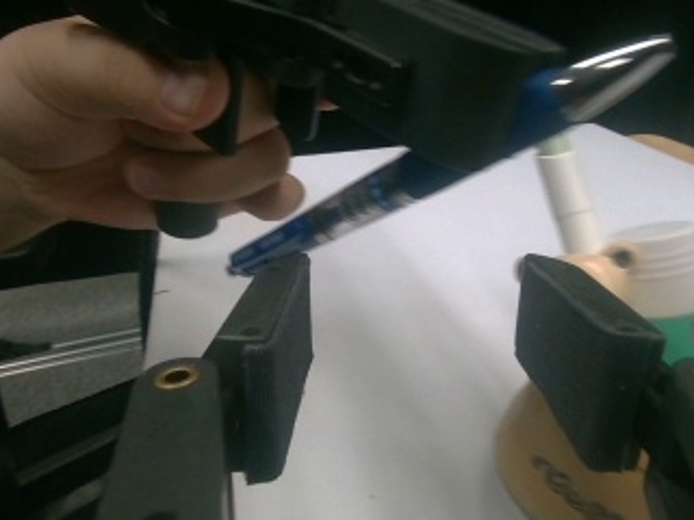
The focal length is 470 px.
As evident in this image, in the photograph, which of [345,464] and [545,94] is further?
[345,464]

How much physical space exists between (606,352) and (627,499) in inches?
3.34

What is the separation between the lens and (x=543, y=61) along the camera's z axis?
80mm

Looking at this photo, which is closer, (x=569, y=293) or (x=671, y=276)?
(x=569, y=293)

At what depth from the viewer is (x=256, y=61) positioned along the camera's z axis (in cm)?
10.8

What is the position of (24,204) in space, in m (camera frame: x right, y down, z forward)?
(-0.126, -0.022, 0.188)

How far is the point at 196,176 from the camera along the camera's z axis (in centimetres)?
16.2

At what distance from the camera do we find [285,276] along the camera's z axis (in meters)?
0.09

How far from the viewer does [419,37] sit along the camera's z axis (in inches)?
3.29

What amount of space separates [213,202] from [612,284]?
0.14 m

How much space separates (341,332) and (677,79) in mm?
1418

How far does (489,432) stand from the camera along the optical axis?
0.664ft

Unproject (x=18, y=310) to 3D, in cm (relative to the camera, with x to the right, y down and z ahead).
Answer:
(-89.3, 13.9, 131.1)

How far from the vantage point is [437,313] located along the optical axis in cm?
27.2

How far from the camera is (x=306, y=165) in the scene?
1.540ft

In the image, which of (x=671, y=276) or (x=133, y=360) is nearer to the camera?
(x=671, y=276)

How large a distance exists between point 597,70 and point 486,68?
18mm
